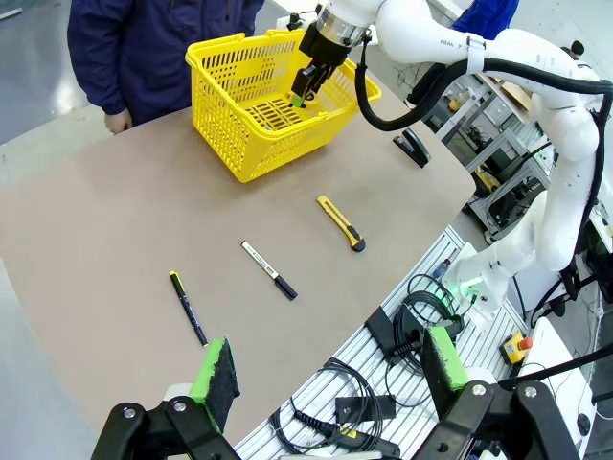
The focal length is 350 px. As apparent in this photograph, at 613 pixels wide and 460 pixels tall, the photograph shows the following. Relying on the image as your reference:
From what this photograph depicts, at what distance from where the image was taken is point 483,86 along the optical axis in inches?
75.56

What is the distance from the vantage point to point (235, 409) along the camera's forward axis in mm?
481

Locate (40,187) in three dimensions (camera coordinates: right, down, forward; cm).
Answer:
(-48.8, -8.4, 50.5)

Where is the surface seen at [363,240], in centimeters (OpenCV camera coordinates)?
(12.2, 1.5, 72.1)

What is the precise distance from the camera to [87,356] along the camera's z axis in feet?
1.401

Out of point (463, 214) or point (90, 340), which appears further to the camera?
point (463, 214)

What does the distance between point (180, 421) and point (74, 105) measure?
215.2cm

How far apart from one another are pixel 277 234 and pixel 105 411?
1.435 feet

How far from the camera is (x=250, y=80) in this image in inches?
28.83

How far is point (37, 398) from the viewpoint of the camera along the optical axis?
2.930 ft

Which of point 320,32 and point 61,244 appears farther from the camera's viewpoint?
point 320,32

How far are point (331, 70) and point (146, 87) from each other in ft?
1.540

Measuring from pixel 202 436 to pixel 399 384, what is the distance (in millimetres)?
792

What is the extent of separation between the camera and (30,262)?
17.49 inches

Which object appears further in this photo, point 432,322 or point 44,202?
point 432,322

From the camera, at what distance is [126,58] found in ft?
2.270

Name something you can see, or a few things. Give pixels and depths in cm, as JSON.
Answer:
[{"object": "basket", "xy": [250, 144], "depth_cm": 55.9}]

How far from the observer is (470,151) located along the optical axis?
2.921 metres
